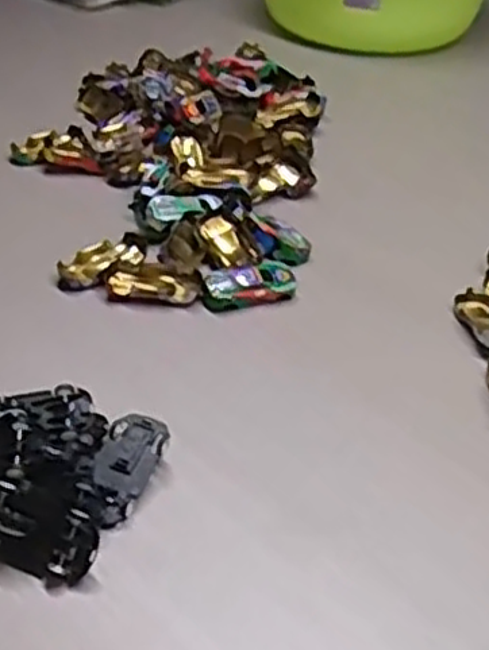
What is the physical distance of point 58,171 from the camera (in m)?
0.74

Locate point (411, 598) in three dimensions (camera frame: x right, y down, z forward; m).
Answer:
(0.078, 0.128, 0.421)

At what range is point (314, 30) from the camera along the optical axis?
3.268ft

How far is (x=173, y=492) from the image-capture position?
17.80 inches

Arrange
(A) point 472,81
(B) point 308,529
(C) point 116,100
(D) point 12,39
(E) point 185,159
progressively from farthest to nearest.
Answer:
1. (D) point 12,39
2. (A) point 472,81
3. (C) point 116,100
4. (E) point 185,159
5. (B) point 308,529

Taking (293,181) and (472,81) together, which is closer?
(293,181)

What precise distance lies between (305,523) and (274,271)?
0.654 feet

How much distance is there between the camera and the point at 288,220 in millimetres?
679

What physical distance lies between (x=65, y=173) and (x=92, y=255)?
0.15 m

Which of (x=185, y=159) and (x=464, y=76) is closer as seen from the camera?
(x=185, y=159)

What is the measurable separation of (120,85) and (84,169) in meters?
0.16

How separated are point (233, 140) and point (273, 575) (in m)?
0.41

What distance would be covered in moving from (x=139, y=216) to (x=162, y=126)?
0.14 metres

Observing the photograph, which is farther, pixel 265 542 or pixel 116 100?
pixel 116 100

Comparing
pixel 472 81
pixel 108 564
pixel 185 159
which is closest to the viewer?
pixel 108 564

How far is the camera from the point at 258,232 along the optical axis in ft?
2.10

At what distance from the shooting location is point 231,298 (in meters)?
0.58

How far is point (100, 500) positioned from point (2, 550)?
0.05 m

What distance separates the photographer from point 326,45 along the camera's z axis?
1004mm

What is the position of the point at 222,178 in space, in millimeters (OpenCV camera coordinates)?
(-18, -117, 703)

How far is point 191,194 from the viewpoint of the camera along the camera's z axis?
669mm

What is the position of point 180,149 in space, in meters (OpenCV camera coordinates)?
(-0.053, -0.144, 0.719)

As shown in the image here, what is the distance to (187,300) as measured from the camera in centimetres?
58.9
